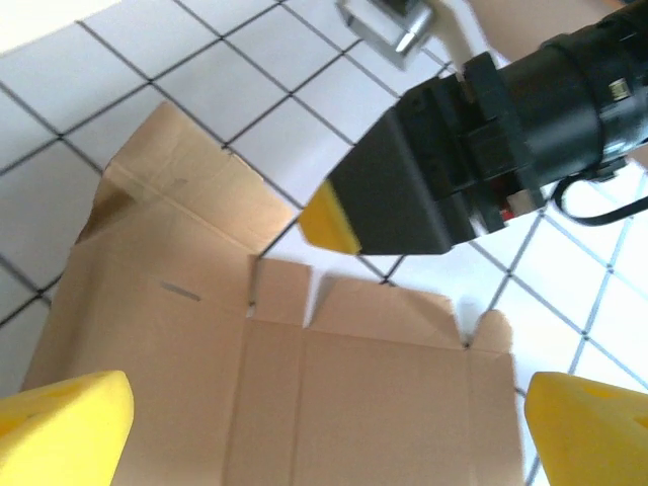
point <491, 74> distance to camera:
13.8 cm.
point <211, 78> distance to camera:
41.2 cm.
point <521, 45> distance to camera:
56.3 cm.
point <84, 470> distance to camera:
7.7 cm.
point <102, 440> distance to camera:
8.3 cm.
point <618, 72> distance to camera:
14.9 cm.
